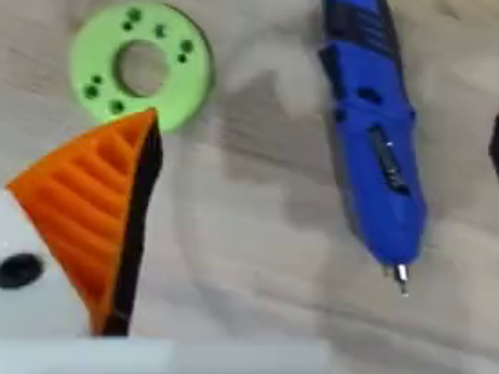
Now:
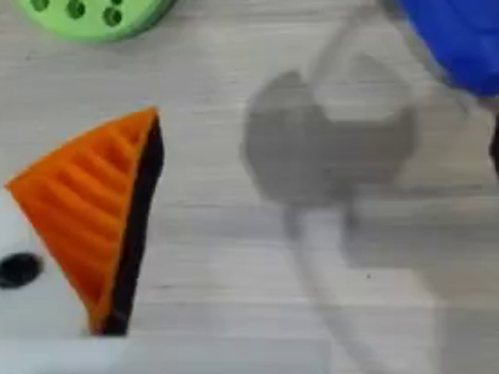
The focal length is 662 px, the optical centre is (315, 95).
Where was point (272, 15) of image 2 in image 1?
[256, 155]
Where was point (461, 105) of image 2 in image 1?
[362, 259]
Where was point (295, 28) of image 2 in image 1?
[269, 170]
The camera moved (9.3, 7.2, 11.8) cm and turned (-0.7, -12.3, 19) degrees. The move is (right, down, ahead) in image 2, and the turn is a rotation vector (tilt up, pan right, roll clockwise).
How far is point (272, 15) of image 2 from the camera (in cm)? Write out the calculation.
Match in image 1: (256, 155)
Lens distortion: small
Without the rotation = (256, 155) rotated by (0.7, 12.3, -19) degrees = (418, 140)
Disparity in x = 418 - 272 = 146 px
Pixels from centre = 418 - 315 = 103 px
Depth = (focal length * move right - pixels from centre * move ahead) / disparity = (662 * 9.3 - 103 * 11.8) / 146 = (6156.6 - 1215.4) / 146 = 4941.2 / 146 = 33.8 cm
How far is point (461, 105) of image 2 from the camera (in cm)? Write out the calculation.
Match in image 1: (362, 259)
Lens distortion: small
Without the rotation = (362, 259) rotated by (0.7, 12.3, -19) degrees = (559, 209)
Disparity in y = 209 - 105 = 104 px
Pixels from centre = 209 - 95 = 114 px
Depth = (focal length * move down - pixels from centre * move ahead) / disparity = (662 * 7.2 - 114 * 11.8) / 104 = (4766.4 - 1345.2) / 104 = 3421.2 / 104 = 32.9 cm
